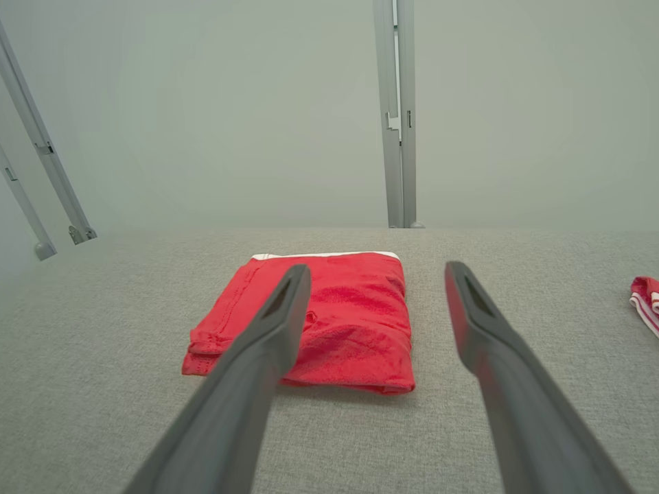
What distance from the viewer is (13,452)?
266 mm

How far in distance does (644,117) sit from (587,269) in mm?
477

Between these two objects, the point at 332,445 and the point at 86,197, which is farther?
the point at 86,197

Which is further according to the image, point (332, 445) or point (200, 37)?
point (200, 37)

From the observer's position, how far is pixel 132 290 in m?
0.435

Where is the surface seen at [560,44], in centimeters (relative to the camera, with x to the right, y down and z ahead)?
(42.5, -37.4, 57.0)

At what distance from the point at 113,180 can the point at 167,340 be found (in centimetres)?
90.4

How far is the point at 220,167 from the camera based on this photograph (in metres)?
0.913

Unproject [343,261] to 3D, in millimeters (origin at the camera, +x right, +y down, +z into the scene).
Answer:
(15, 14, 343)

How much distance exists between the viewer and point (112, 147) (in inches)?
39.20

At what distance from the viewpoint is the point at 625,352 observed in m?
0.238

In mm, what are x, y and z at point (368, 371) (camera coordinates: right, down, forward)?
(27, 85, 230)

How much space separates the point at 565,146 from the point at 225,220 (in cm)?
85.6

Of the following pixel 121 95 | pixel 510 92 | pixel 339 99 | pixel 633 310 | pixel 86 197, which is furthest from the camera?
pixel 86 197

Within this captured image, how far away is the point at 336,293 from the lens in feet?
0.960

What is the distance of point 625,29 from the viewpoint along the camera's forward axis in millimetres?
525

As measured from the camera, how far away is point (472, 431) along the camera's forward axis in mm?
212

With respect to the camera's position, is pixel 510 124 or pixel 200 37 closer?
pixel 510 124

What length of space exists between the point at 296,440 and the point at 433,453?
9.0 cm

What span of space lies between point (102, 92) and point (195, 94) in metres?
0.284

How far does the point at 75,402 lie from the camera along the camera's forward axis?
0.968ft

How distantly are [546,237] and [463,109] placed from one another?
374mm

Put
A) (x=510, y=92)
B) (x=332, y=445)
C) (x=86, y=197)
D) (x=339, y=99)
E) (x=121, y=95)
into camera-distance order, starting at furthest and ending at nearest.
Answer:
1. (x=86, y=197)
2. (x=121, y=95)
3. (x=339, y=99)
4. (x=510, y=92)
5. (x=332, y=445)
